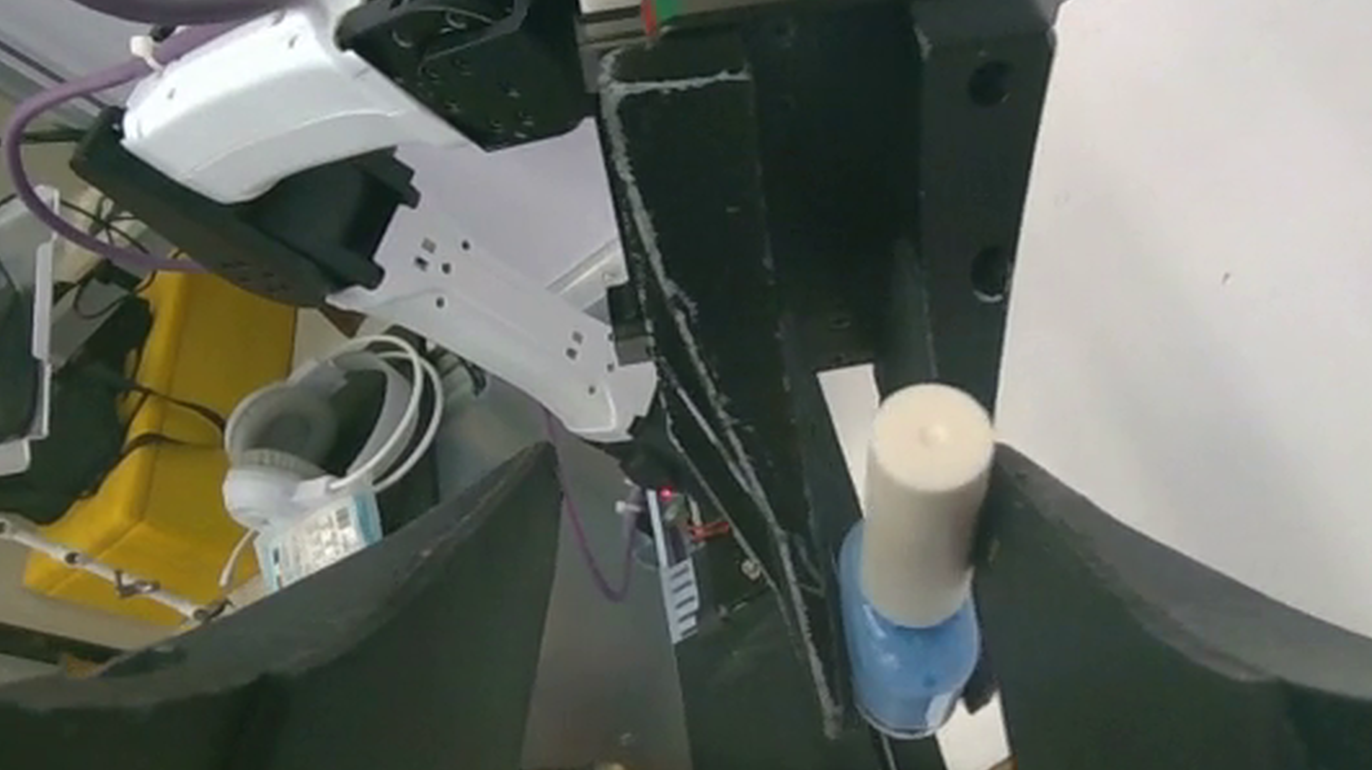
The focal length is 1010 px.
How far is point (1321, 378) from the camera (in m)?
0.549
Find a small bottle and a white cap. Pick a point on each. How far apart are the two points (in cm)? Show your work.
Small bottle: at (905, 561), depth ≈ 13.5 cm
White cap: at (934, 432), depth ≈ 12.3 cm
Gap across the image ≈ 1.8 cm
Depth gap = 13.5 − 12.3 = 1.2 cm
Total distance = √(gap across the image² + depth gap²) = √(1.8² + 1.2²) = 2.2 cm
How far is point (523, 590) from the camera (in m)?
0.130
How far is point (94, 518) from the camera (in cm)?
228.7
